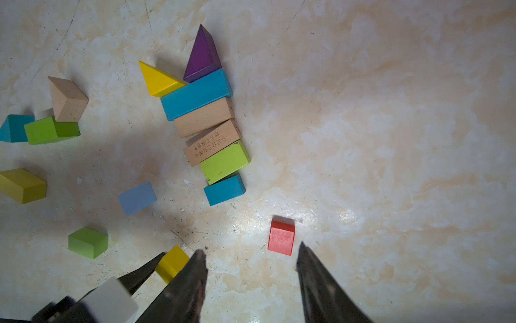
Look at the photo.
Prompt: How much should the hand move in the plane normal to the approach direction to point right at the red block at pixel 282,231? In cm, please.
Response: You'd move 4 centimeters right and 9 centimeters down.

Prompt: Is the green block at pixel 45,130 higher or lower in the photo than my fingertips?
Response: The green block at pixel 45,130 is higher in the photo.

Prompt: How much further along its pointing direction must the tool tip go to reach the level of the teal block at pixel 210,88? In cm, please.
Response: 17 centimeters along the approach axis.

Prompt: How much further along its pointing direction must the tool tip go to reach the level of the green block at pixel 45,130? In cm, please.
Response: 18 centimeters along the approach axis.

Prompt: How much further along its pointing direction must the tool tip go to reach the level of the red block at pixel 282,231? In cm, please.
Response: 10 centimeters along the approach axis.

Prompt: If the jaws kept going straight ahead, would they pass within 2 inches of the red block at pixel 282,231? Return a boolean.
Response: false

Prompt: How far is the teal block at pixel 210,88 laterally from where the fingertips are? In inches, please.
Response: 2 inches left, more or less.

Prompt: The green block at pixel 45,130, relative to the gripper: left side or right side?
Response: Left, as far as I can tell.

